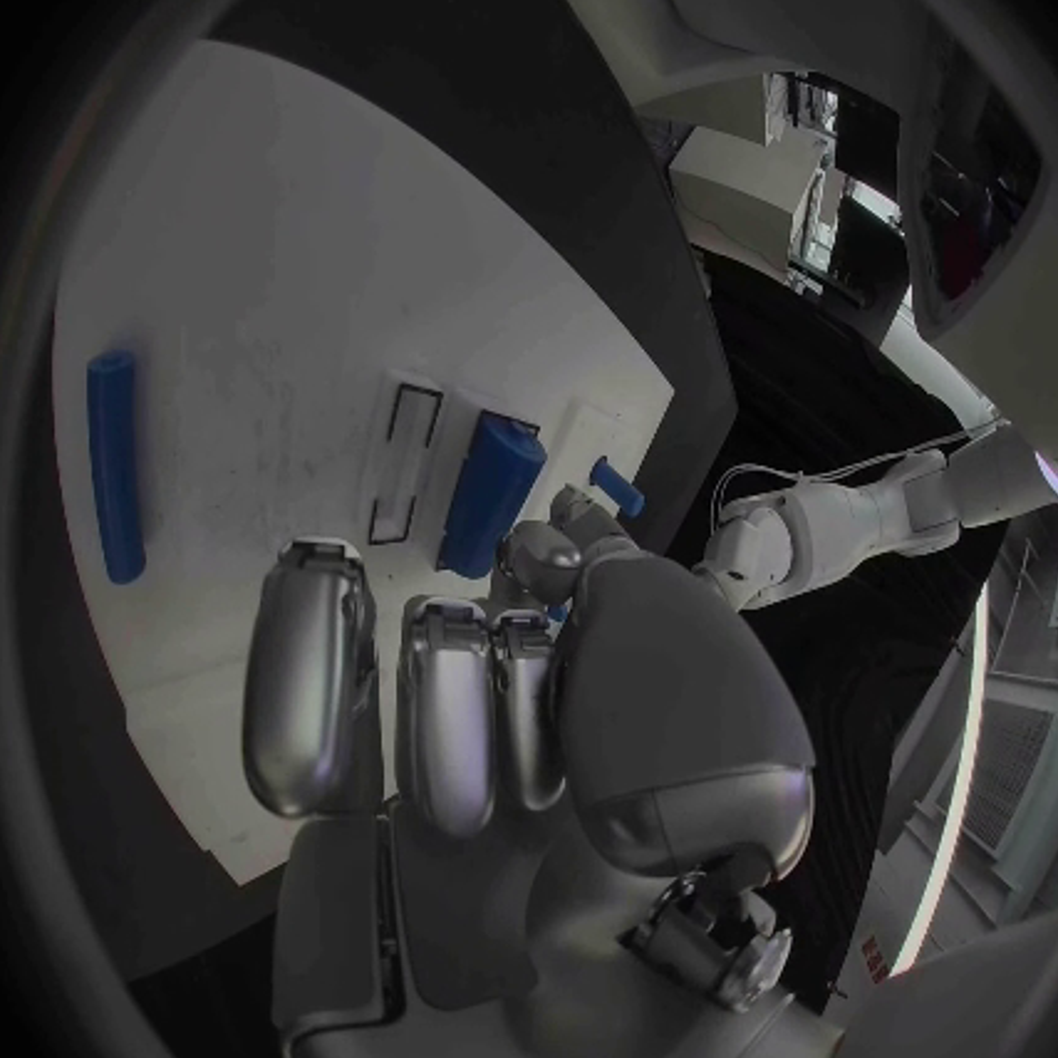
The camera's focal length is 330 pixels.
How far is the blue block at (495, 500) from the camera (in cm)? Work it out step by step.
Physical size: about 2.8 cm
Edge pixels: (458, 487), (518, 509)
Size in pixels = sqrt((518 - 458)^2 + (509 - 487)^2) = 64 px
Distance = focal length * physical size / size in pixels = 330 * 2.8 / 64 = 14.4 cm
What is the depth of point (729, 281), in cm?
110.9
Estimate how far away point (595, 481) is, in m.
0.25
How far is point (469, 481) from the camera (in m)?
0.14
